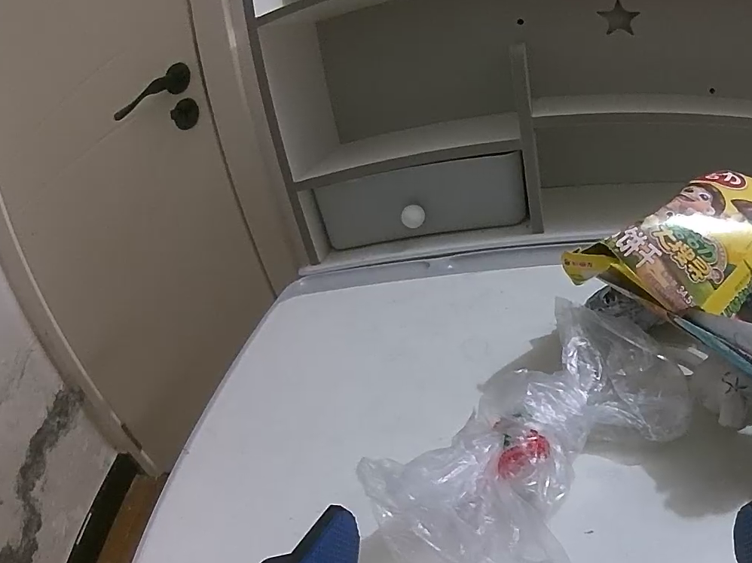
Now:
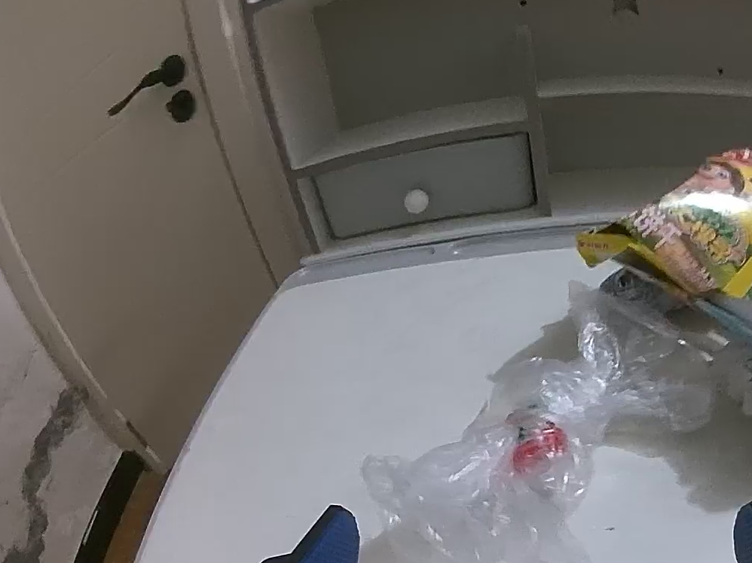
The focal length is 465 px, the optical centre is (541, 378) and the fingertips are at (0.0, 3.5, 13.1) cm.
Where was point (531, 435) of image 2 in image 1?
[515, 442]
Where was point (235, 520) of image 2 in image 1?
[234, 521]
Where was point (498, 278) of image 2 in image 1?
[489, 293]
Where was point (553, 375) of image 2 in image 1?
[537, 387]
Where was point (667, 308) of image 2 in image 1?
[648, 324]
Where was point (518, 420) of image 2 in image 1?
[503, 427]
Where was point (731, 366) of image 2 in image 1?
[709, 379]
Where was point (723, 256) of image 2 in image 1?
[702, 275]
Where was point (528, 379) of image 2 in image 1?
[514, 390]
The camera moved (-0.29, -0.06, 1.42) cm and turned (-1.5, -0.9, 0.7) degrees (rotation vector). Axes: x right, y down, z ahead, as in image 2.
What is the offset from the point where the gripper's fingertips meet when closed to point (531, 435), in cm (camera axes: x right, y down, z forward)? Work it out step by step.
In image 1: (515, 442)
Lens distortion: small
With the camera's turn undone = (515, 442) rotated by (1.5, 0.9, -0.7) degrees = (523, 430)
Shift in x = 523 − 531 = -8 px, too small to triangulate
Estimated depth ≈ 19.7 cm
Right of the camera = (x − centre x) × depth / focal length = (531 − 541) × 19.7 / 465 = -0.4 cm
Down from the camera = (y − centre y) × depth / focal length = (435 − 378) × 19.7 / 465 = 2.4 cm
Offset = (right, down, depth) − fingertips = (-0.4, 2.4, 19.7) − (0.0, 3.5, 13.1) = (-0.4, -1.1, 6.6) cm
If I closed now, would that point be between the fingertips? no
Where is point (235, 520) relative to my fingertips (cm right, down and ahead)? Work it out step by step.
In image 1: (234, 521)
Lens distortion: too large to triangulate
Estimated depth ≈ 21.8 cm
Right of the camera ≈ -17.8 cm
Down from the camera ≈ 8.3 cm
Offset = (right, down, depth) − fingertips = (-17.8, 8.3, 21.8) − (0.0, 3.5, 13.1) = (-17.8, 4.8, 8.7) cm
If I closed now, would that point be between the fingertips? no
